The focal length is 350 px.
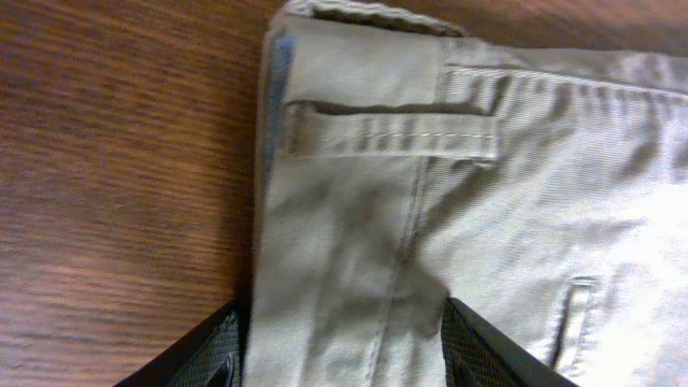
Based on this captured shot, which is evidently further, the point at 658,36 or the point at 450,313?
the point at 658,36

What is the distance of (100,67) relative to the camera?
8.4 centimetres

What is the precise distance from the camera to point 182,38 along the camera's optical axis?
89mm

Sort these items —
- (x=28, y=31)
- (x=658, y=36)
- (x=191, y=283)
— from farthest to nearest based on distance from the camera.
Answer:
(x=658, y=36) > (x=191, y=283) > (x=28, y=31)

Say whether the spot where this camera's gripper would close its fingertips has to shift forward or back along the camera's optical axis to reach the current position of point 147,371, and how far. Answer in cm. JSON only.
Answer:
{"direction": "back", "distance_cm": 3.6}

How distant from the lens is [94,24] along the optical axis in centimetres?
8.2

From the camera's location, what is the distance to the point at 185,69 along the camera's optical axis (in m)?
0.09

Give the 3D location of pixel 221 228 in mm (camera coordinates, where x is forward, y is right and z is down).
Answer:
(101, -36, 10)

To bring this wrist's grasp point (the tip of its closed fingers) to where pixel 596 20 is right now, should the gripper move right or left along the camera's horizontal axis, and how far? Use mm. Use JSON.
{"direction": "right", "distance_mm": 96}

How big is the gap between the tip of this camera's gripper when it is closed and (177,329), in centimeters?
5.0

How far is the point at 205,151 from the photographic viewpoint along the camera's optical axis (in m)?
0.10

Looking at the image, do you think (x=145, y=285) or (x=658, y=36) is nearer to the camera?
(x=145, y=285)

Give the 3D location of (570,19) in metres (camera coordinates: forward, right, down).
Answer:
(0.127, 0.082, -0.064)

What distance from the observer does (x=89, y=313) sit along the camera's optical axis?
9.3cm

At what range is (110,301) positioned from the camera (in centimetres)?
9.5

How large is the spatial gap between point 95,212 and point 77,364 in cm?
4.3

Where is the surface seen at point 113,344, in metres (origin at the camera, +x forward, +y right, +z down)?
(0.097, -0.065, 0.042)

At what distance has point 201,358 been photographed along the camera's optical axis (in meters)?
0.07

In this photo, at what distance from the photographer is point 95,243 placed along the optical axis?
9.1cm

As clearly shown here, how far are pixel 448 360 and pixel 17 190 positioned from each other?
0.11 meters

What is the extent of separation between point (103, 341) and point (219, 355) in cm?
4.3

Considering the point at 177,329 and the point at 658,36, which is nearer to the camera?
the point at 177,329

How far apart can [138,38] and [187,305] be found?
74mm

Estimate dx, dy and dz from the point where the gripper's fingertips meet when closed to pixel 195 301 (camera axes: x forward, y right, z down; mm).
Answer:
(7, -44, -2)

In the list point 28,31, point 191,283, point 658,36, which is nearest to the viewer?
point 28,31

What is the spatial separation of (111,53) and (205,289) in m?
0.07
